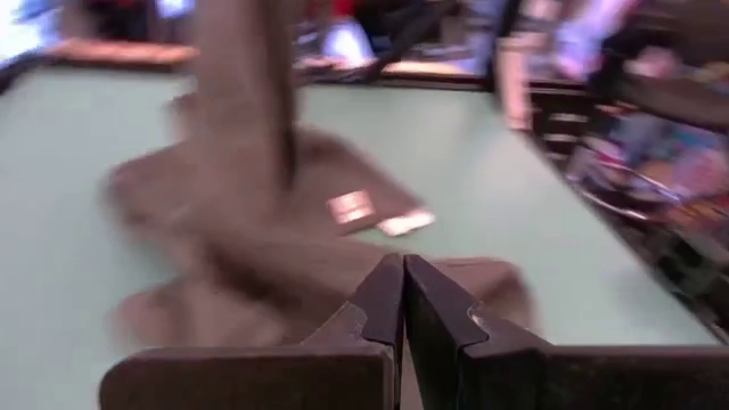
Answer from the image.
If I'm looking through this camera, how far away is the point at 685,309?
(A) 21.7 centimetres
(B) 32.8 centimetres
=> B
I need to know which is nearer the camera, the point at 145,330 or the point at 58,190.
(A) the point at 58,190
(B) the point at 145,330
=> B
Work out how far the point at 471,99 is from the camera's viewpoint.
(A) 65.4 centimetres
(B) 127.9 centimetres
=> A
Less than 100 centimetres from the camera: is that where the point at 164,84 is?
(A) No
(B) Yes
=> B
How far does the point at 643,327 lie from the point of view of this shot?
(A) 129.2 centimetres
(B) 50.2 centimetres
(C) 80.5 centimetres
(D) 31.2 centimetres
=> D
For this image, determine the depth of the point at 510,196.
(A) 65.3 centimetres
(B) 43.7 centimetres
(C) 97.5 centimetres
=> B
